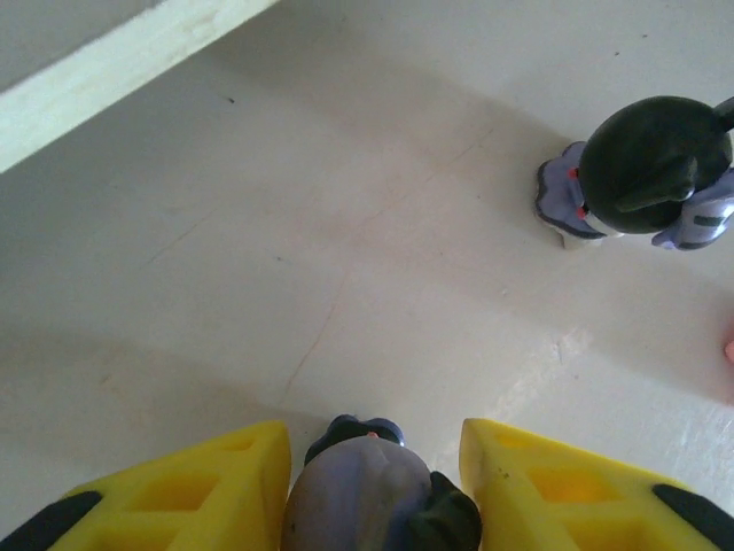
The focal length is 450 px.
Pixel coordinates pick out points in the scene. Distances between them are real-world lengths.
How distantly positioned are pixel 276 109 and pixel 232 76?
0.047 ft

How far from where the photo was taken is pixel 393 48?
13.2cm

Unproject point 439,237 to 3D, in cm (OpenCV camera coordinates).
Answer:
(2.1, -1.1, 13.3)

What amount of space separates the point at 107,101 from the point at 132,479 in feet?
0.182

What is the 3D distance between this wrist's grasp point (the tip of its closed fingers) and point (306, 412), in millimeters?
33

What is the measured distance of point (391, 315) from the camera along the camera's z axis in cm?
12.8

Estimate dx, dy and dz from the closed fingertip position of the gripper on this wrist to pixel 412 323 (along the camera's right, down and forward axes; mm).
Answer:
(11, -21, 36)

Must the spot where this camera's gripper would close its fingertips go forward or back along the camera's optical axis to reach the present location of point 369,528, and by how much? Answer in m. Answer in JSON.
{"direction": "back", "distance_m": 0.023}

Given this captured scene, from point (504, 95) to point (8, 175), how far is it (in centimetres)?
13.6

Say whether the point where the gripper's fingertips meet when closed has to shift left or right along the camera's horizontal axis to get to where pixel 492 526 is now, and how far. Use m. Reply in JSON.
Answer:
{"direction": "right", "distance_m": 0.018}

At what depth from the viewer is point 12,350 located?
106 mm

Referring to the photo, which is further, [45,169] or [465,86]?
[465,86]

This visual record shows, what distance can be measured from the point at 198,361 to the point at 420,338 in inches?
2.38

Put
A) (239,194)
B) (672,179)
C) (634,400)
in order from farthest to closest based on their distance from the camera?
(634,400), (239,194), (672,179)

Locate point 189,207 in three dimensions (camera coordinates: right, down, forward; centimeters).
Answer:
(-4.6, -1.8, 11.6)

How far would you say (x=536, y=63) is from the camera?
0.143 m

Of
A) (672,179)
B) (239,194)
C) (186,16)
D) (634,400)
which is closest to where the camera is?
(186,16)

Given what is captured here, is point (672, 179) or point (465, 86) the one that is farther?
point (465, 86)

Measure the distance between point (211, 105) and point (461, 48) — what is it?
3.00 inches

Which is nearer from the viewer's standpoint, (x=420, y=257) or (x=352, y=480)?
(x=352, y=480)

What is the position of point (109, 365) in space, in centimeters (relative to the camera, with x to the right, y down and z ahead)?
(-6.4, 2.2, 11.0)

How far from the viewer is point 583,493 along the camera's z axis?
70 millimetres

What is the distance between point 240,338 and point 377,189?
0.182ft

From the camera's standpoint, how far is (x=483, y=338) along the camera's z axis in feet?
0.443

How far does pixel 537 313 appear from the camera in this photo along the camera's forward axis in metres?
0.140

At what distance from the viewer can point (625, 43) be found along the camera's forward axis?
15.2 centimetres

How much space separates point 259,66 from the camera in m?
0.122
